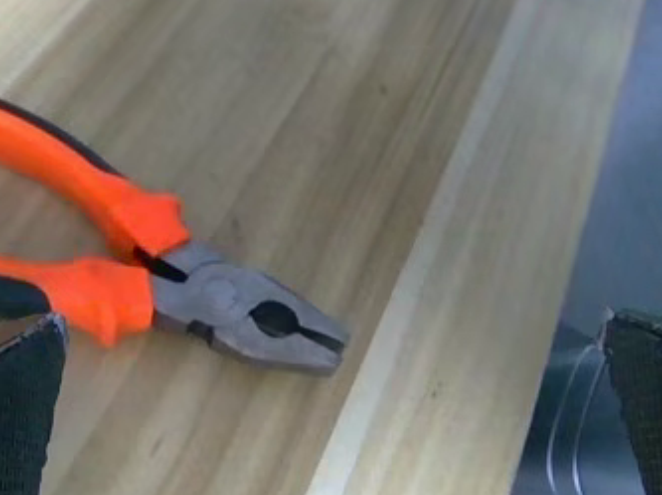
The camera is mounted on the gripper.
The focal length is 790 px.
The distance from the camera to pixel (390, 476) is 22.9cm.
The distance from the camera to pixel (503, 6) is 35.1cm.
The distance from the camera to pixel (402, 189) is 28.1cm.
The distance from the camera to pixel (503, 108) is 31.9cm.
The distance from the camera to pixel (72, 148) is 21.9cm.
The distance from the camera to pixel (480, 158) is 30.1cm.
